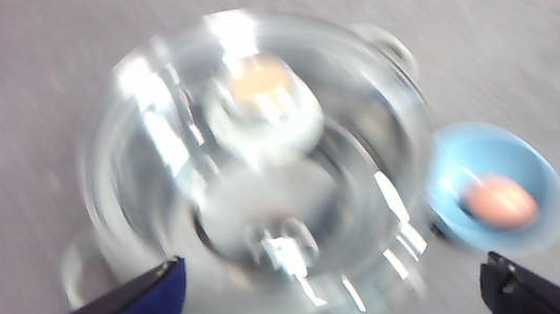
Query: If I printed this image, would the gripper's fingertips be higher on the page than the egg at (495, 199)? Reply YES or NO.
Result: NO
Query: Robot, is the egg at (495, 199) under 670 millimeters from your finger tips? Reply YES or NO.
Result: YES
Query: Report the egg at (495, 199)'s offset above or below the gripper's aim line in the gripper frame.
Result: down: 101 millimeters
